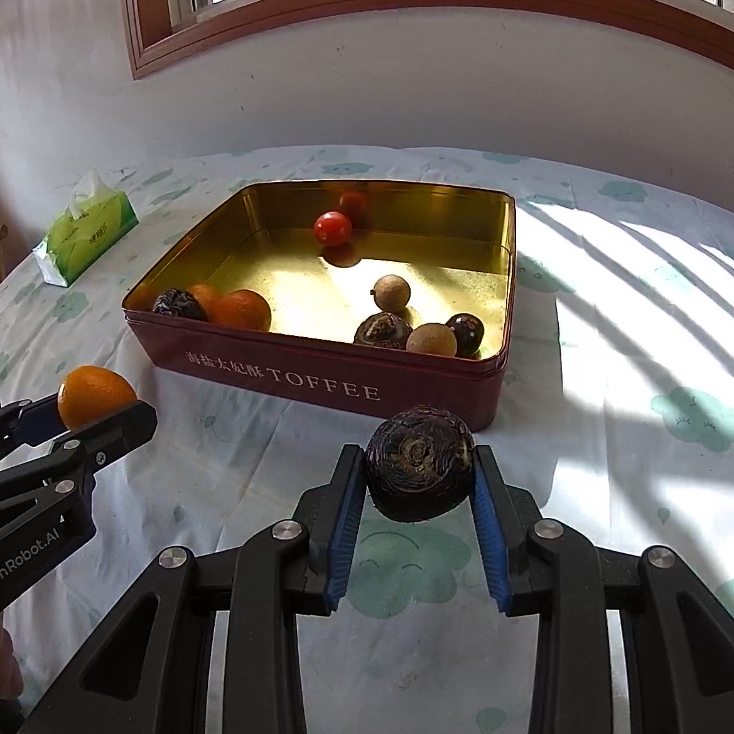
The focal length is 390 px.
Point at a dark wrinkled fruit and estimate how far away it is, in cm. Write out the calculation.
Position in the image: (419, 457)
Opposite edges: (418, 407), (421, 520)
Size in the image = √((421 − 418)² + (520 − 407)²) = 113 px
Physical size ≈ 3.4 cm
Depth = focal length × physical size ÷ size in the image = 390 × 3.4 ÷ 113 = 11.7 cm
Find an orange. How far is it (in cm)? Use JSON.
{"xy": [238, 309], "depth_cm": 20.3}
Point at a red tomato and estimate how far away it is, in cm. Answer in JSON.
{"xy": [332, 230], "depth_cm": 28.8}
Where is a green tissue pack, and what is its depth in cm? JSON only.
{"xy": [98, 213], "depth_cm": 32.5}
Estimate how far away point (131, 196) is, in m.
0.484
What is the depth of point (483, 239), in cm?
29.9
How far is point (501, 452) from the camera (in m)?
0.180
